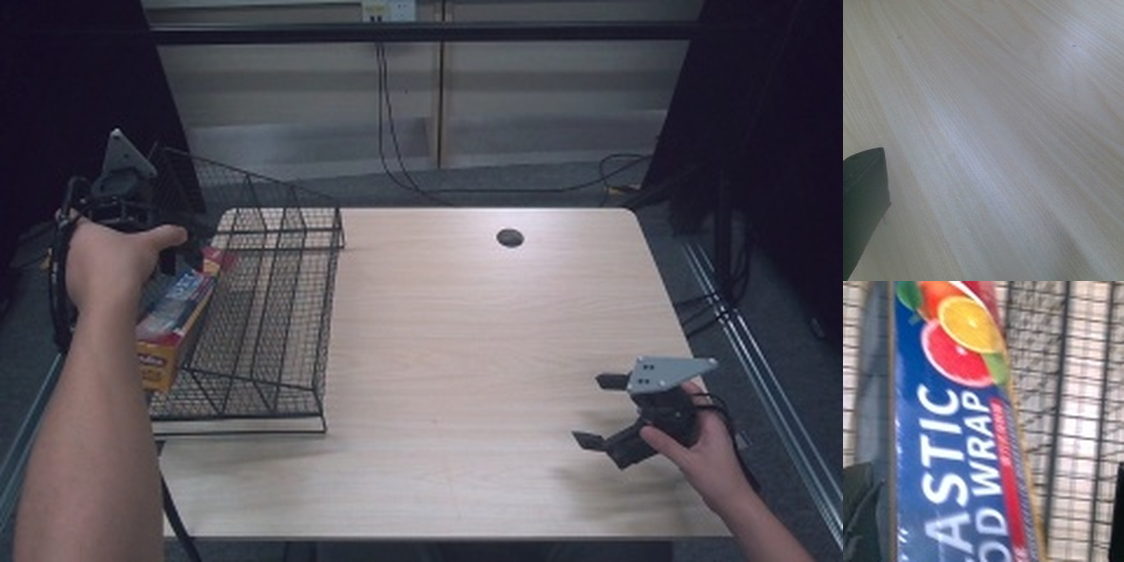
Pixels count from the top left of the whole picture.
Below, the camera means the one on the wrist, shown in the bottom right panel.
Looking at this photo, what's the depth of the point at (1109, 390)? The point at (1109, 390) sits about 34.9 cm away.
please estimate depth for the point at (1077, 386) 34.5 cm, roughly.
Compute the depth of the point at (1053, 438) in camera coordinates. The depth is 33.6 cm.
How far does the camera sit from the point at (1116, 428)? About 34.6 cm from the camera.
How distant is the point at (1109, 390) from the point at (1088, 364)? Approximately 2.4 cm.
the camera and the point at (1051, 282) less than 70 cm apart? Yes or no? Yes
